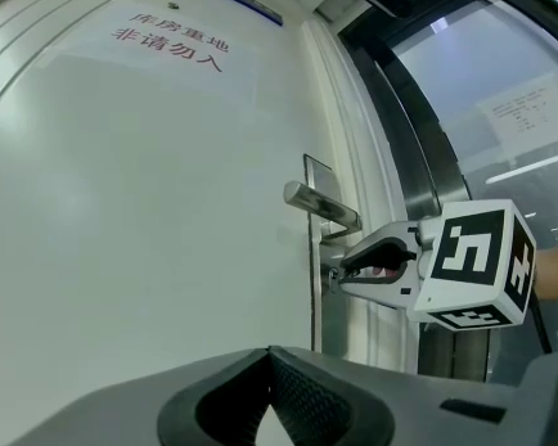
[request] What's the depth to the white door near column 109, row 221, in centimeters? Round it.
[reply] About 13 cm
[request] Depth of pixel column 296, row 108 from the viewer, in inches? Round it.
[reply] About 14 in
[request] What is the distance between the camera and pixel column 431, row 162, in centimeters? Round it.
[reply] About 58 cm
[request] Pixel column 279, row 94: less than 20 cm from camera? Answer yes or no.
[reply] No
